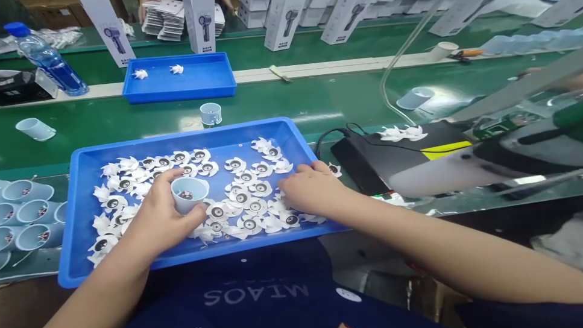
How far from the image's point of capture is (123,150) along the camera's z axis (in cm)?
31.9

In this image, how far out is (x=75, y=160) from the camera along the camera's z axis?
23.5 cm

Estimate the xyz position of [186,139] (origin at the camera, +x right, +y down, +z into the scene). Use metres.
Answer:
(-0.222, -0.074, 0.371)

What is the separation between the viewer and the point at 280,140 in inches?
17.92

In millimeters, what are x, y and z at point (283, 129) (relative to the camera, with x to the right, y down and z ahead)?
(-18, -100, 435)

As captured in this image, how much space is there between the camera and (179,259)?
22.7cm

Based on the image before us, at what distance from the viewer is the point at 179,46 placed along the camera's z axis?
0.85 meters

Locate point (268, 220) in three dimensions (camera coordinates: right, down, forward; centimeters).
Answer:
(-4.1, 13.6, 35.2)

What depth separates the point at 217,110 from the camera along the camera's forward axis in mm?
447

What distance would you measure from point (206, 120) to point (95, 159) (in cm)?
28.5

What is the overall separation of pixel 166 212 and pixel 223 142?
279mm

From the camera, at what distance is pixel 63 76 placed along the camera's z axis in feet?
1.10

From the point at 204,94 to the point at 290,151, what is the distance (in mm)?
342

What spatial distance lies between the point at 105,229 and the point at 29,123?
40.7 centimetres

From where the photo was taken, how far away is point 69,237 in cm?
18.3

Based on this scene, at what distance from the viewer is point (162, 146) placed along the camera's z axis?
35.2 centimetres
